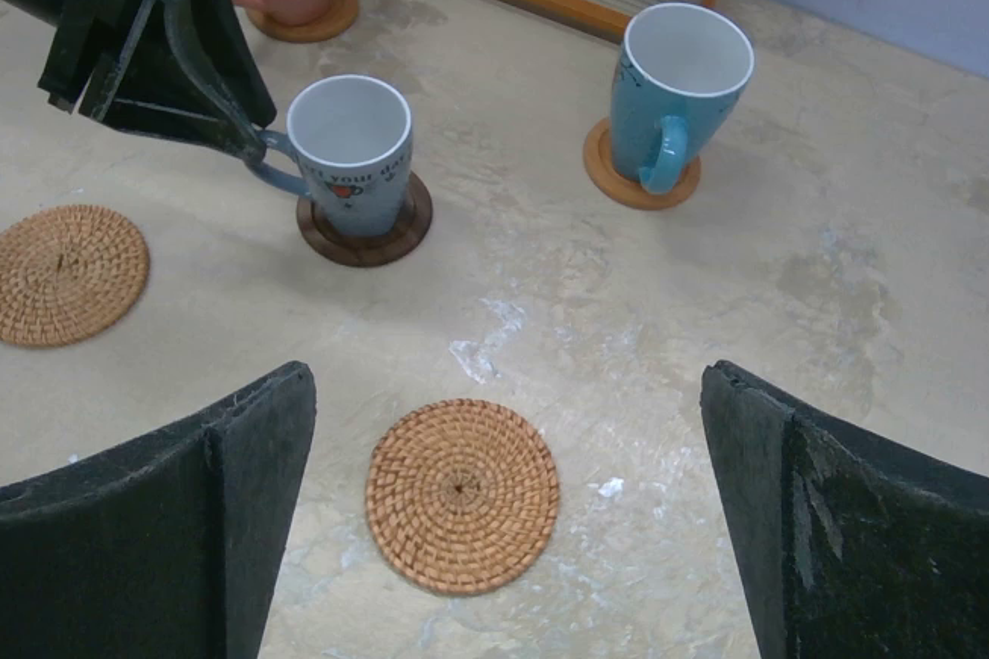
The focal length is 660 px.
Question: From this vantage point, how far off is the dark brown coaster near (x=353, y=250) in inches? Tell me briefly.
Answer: Close to 16.8 inches.

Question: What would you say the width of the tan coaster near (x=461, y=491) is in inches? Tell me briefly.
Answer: Somewhere near 4.2 inches.

